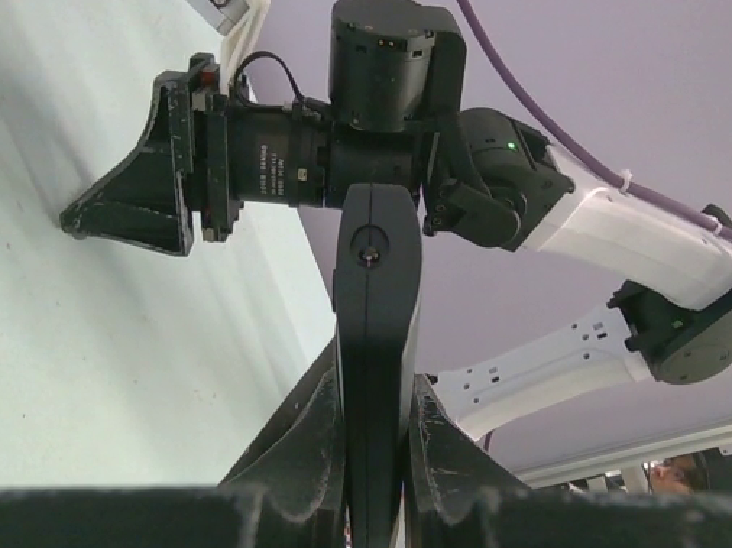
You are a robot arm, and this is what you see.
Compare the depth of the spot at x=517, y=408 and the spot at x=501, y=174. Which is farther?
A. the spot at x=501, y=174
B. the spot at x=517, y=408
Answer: B
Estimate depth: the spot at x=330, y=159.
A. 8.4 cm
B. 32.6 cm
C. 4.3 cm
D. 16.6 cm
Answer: B
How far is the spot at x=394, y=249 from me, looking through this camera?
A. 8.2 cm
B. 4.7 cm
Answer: A
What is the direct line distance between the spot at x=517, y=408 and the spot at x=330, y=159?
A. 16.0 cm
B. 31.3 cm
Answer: B
